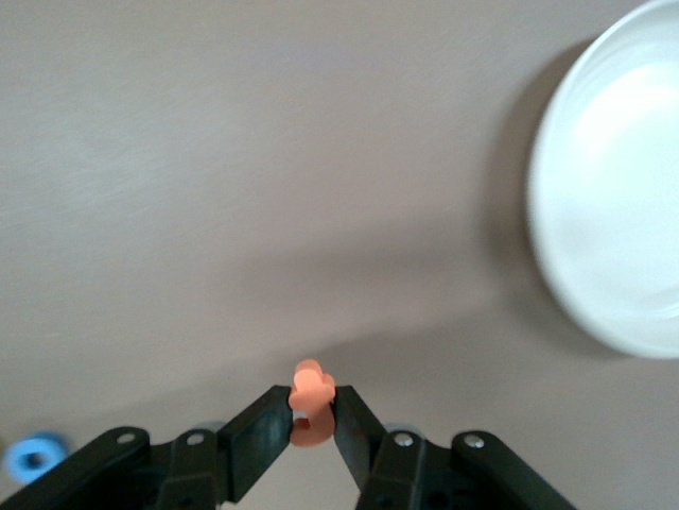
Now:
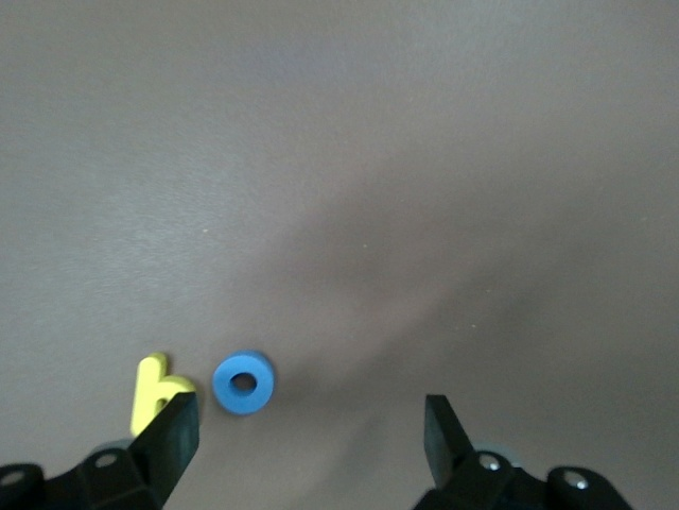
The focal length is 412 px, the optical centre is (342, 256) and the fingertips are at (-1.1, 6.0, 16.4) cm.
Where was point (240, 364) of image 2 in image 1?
[34, 446]
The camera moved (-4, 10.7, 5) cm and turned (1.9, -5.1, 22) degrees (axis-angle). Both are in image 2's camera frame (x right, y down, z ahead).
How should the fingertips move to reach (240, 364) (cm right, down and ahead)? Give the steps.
Match in image 1: (34, 446)
Lens distortion: small
Corrected for the turn = (34, 446) rotated by (-1.9, 5.1, -22) degrees = (172, 545)
Disparity in y = 545 - 364 = 181 px
Pixels from centre = 545 - 256 = 289 px
Depth = (focal length * move down - pixels from centre * move ahead) / disparity = (412 * 10.7 - 289 * 5) / 181 = (4408.4 - 1445) / 181 = 2963.4 / 181 = 16.4 cm
Right of the camera = (x - centre x) * depth / focal length = (240 - 342) * 16.4 / 412 = -4.1 cm
Down from the camera = (y - centre y) * depth / focal length = (364 - 256) * 16.4 / 412 = 4.3 cm
Offset = (right, down, depth) - fingertips = (-4.1, 4.3, 16.4) - (-1.1, 6.0, 16.4) = (-3.0, -1.7, 0.0) cm
Is that point where the fingertips would close? maybe
